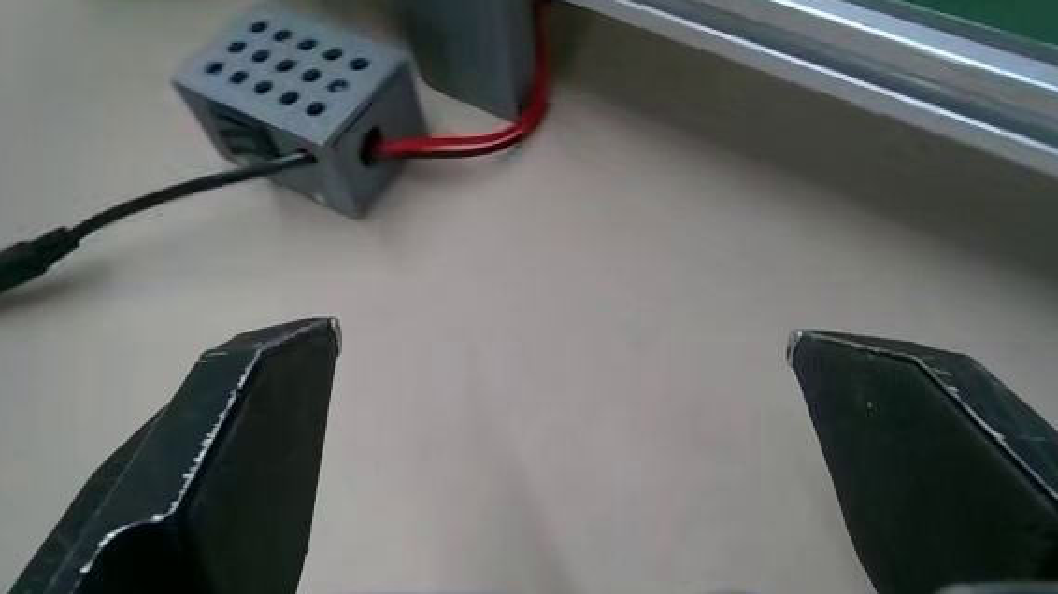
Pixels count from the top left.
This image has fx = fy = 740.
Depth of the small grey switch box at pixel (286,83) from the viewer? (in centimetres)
20.9 centimetres
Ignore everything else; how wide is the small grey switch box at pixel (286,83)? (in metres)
0.043 metres
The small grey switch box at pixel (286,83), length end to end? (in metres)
0.061 metres
